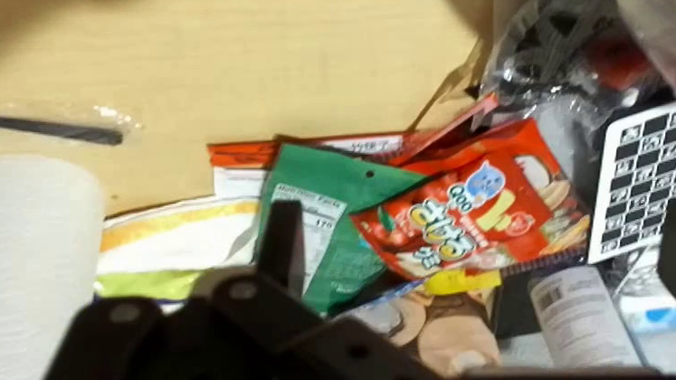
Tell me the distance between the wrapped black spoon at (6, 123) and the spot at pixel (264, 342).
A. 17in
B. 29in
A. 17in
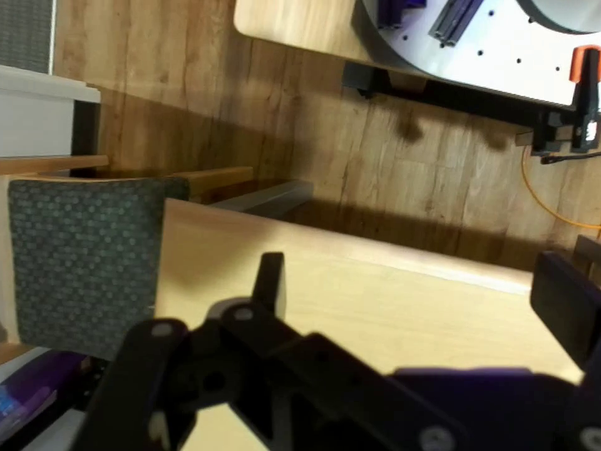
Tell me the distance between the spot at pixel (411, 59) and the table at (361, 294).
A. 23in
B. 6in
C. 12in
C. 12in
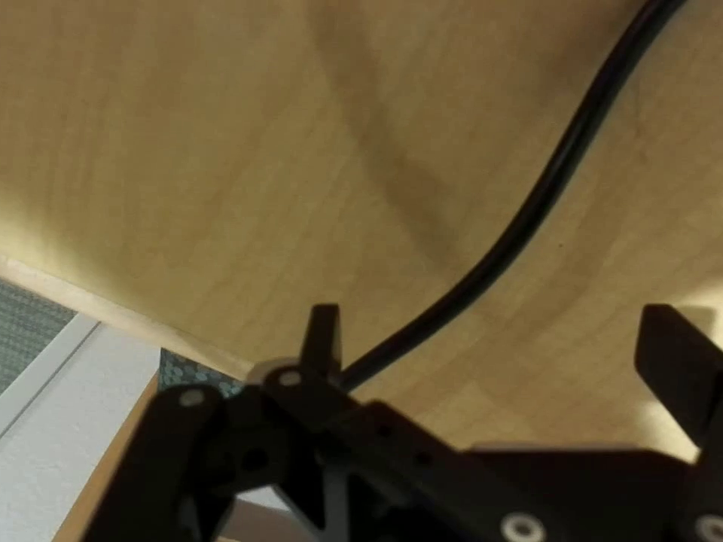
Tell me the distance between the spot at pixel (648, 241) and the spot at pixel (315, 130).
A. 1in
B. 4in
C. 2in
B. 4in
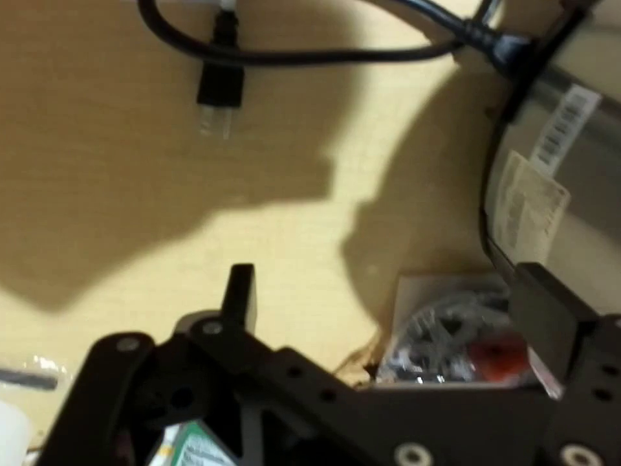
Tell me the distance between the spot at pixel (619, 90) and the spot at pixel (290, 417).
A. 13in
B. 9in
B. 9in
